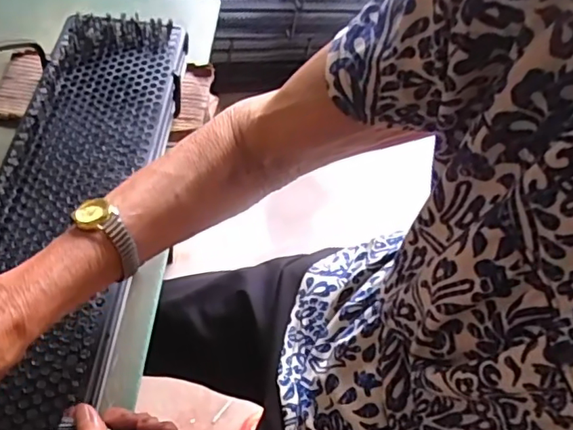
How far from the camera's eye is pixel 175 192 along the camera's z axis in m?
0.39

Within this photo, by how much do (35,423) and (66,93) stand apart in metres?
0.36

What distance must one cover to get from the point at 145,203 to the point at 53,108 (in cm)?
25.1

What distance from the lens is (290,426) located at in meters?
0.49

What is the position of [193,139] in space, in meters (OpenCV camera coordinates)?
(-0.072, -0.055, 0.409)

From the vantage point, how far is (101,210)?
363 mm

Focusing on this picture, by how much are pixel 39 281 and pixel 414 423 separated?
263 millimetres

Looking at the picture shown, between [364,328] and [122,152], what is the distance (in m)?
0.28

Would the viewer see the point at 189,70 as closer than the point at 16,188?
No

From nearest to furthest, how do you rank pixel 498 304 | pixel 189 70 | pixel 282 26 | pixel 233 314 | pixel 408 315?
pixel 498 304 < pixel 408 315 < pixel 233 314 < pixel 189 70 < pixel 282 26

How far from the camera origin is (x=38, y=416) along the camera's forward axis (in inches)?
14.26

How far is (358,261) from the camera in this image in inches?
22.71

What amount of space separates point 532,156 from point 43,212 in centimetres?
38.4

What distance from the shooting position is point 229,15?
57.31 inches

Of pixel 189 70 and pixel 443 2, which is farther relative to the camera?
pixel 189 70

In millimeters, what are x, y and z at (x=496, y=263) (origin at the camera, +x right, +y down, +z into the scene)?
(91, 25, 277)

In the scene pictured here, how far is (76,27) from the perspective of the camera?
2.078ft

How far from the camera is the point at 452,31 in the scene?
28.8cm

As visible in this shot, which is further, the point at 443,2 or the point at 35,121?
the point at 35,121

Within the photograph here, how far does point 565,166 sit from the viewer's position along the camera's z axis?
9.36 inches

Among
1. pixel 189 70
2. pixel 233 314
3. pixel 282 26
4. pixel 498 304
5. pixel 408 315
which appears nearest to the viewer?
pixel 498 304

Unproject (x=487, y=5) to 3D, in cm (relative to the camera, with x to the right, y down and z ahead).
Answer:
(8.0, -8.6, 27.7)

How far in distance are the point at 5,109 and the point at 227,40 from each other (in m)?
0.94
